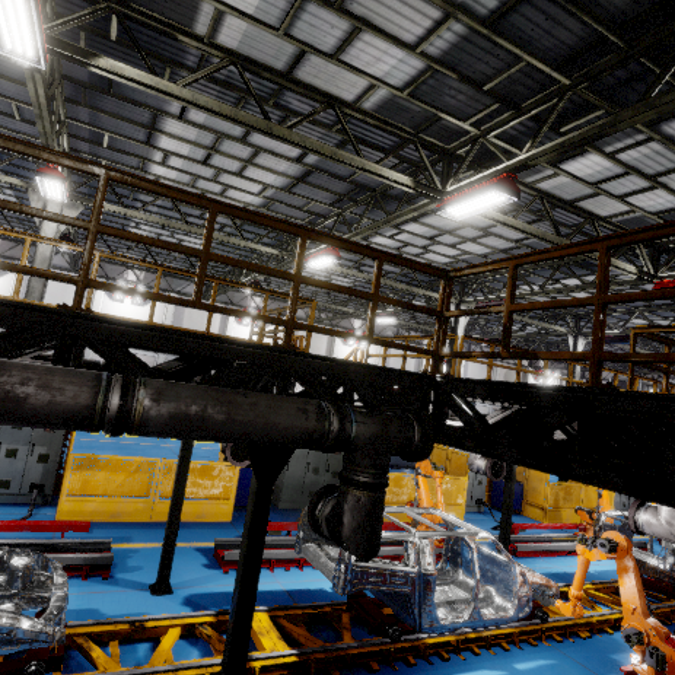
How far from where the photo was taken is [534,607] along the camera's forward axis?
28.7 ft

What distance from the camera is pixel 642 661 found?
259 inches

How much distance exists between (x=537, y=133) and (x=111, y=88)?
8.15 meters

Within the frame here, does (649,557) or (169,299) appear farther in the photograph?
(649,557)

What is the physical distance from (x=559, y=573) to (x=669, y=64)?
11.4 metres

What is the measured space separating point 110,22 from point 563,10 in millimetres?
6865

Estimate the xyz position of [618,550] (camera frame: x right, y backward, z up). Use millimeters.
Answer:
(4254, -7335, -3219)

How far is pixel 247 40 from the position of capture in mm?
7401

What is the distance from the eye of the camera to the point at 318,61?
772cm

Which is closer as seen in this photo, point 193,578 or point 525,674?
point 525,674

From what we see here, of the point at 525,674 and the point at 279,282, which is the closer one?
the point at 525,674

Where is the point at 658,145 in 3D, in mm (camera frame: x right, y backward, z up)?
(5973, -8865, 3611)

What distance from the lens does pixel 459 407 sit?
5.43 metres

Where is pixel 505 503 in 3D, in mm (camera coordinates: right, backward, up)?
(4134, -11858, -4107)

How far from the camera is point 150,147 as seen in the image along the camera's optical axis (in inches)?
454

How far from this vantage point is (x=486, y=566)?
908cm

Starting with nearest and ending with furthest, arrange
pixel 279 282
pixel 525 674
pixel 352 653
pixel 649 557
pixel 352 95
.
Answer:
pixel 352 653, pixel 525 674, pixel 352 95, pixel 649 557, pixel 279 282

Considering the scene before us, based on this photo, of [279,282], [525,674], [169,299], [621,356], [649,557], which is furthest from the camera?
[279,282]

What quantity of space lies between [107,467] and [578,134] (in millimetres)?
11489

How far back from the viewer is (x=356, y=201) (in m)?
13.2

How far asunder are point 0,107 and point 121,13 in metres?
5.95

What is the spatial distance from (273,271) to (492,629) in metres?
7.24

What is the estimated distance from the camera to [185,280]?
96.0 ft
